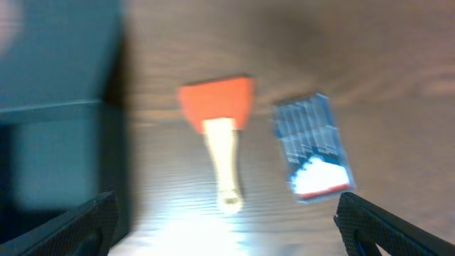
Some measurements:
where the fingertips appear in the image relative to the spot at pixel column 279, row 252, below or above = above
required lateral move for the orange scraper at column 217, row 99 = left
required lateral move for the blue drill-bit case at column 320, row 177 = right
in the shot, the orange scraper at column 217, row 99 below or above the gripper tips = above
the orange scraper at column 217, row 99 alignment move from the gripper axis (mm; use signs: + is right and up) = (-13, -27)
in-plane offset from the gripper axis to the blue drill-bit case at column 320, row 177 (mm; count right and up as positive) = (124, -115)
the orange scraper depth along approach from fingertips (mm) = 233
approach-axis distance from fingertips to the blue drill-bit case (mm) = 178
